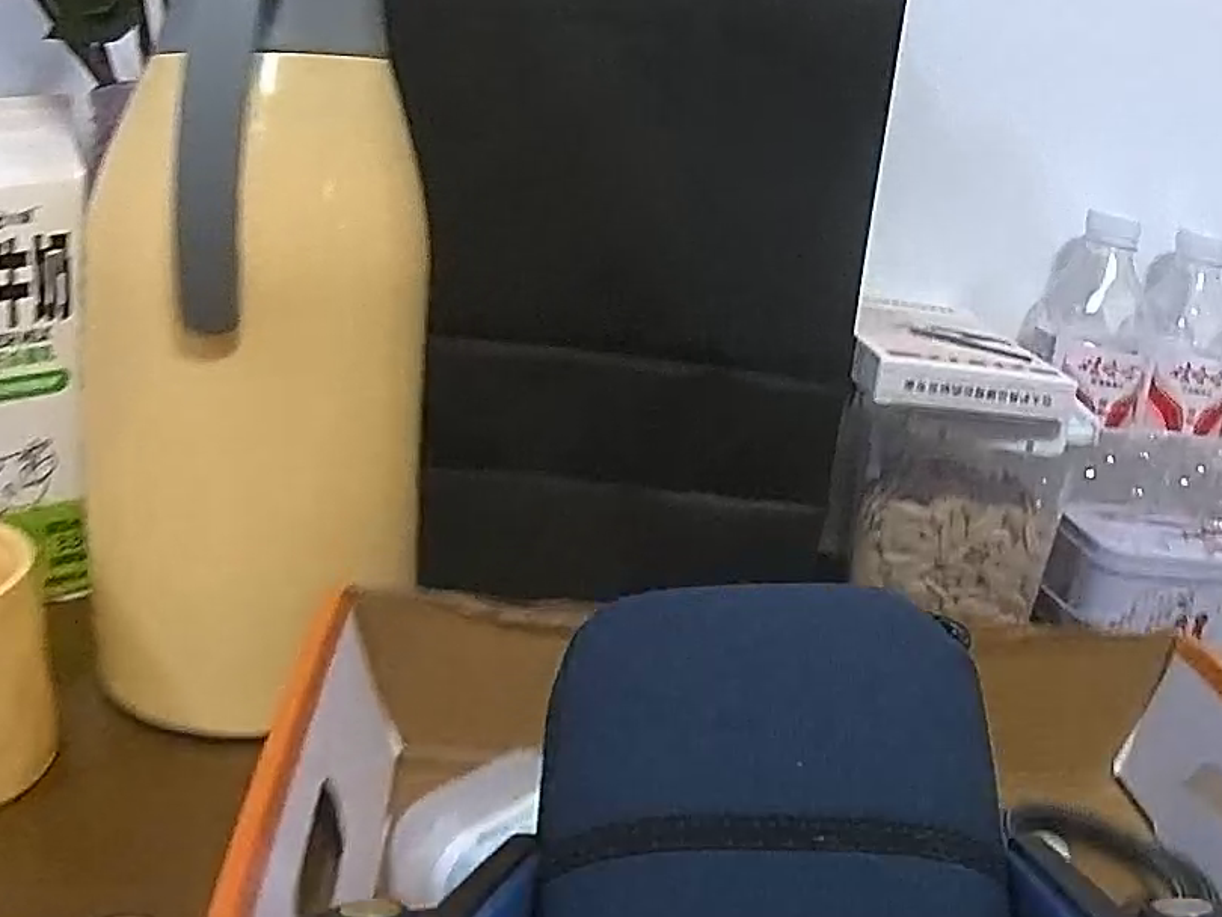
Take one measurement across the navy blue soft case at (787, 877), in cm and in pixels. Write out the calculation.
Actual size ~ 5.8 cm
Endpoints: (530, 886), (1011, 870)
Apparent size = sqrt((1011 - 530)**2 + (886 - 870)**2) = 481 px
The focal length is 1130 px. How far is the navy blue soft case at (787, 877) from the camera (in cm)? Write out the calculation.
Depth = focal length * actual size / apparent size = 1130 * 5.8 / 481 = 13.6 cm
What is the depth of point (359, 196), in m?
0.349
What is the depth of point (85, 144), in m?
0.406
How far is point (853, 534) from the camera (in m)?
0.555
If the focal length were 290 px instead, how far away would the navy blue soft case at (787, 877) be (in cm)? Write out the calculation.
Depth = focal length * actual size / apparent size = 290 * 5.8 / 481 = 3.5 cm
